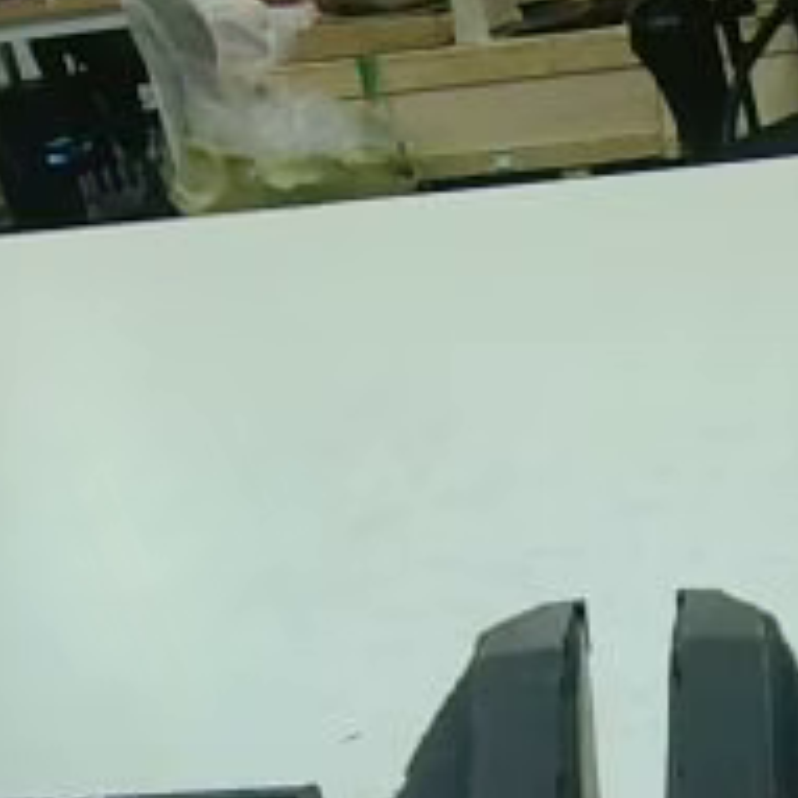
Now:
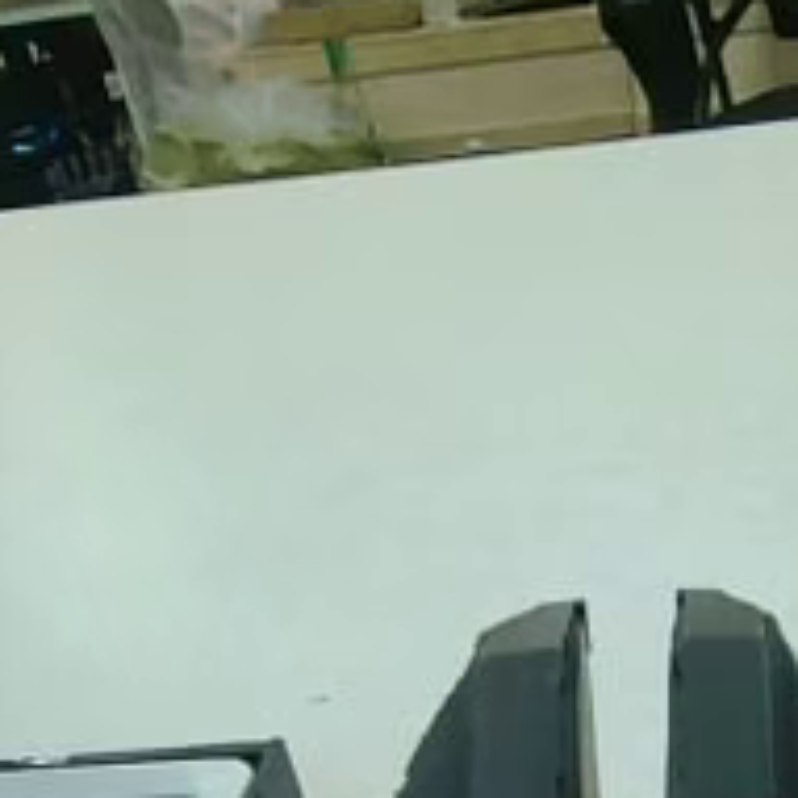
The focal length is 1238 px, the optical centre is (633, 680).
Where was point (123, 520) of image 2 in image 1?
[158, 550]
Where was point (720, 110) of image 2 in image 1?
[747, 132]
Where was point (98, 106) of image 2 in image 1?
[131, 118]
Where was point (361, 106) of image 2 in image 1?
[392, 123]
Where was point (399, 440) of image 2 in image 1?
[429, 475]
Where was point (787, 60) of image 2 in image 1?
out of view
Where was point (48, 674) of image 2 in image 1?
[84, 706]
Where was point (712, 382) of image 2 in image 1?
[739, 422]
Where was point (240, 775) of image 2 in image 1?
out of view
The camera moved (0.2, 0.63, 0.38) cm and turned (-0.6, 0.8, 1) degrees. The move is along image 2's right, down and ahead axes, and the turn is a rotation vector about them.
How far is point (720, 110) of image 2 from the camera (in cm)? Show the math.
Match in image 1: (747, 132)
Lens distortion: small
Without the rotation = (747, 132) rotated by (0.6, -0.8, -1) degrees = (720, 115)
Parallax in y = 115 − 110 = 5 px, too small to triangulate
Depth ≈ 233.0 cm
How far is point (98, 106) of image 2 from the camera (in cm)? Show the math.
Match in image 1: (131, 118)
Lens distortion: small
Without the rotation = (131, 118) rotated by (0.6, -0.8, -1) degrees = (98, 108)
Parallax in y = 108 − 106 = 2 px, too small to triangulate
Depth ≈ 338.2 cm
